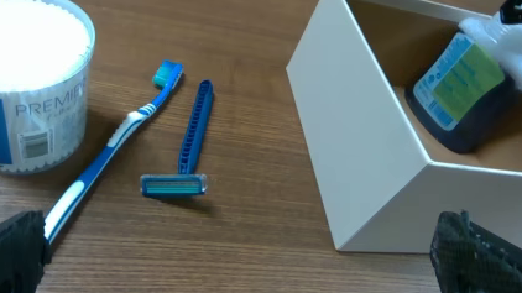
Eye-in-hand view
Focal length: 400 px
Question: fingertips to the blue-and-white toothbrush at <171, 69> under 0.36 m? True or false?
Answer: True.

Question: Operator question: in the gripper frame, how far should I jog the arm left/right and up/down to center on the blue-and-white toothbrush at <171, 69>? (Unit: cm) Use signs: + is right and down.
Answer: (-5.9, 6.0)

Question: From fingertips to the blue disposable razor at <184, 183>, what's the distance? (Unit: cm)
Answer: 16.3

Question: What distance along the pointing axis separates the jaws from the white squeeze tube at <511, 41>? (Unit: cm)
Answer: 23.5

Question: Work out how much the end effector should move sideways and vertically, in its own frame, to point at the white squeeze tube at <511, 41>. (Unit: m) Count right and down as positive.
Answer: (0.217, 0.034)

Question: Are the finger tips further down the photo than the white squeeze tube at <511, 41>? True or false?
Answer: True.

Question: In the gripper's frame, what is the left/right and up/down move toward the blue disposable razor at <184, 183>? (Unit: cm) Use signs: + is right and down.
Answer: (-3.6, 9.2)

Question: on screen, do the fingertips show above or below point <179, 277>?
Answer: Above.

